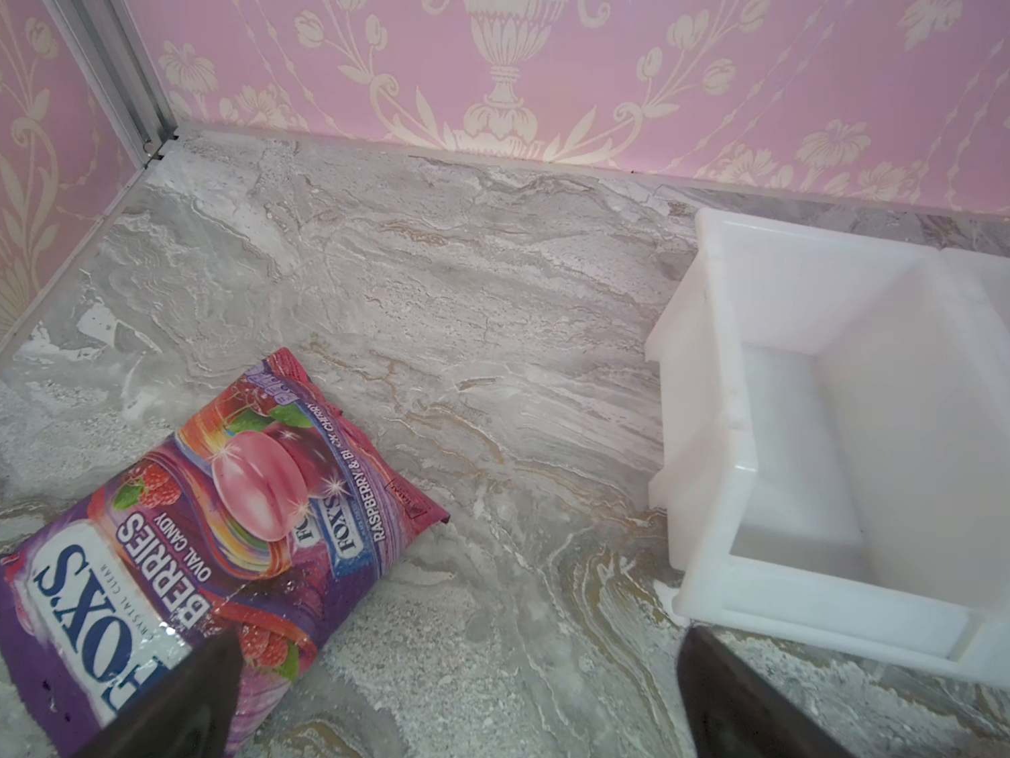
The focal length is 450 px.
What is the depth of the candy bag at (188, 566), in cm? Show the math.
Physical size ~ 11.6 cm
Edges: (107, 483), (297, 679)
Apparent size = sqrt((297 - 107)**2 + (679 - 483)**2) = 273 px
Depth = focal length * physical size / apparent size = 450 * 11.6 / 273 = 19.1 cm
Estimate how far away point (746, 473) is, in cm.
16.0
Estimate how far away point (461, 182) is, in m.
0.368
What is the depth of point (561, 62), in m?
0.356
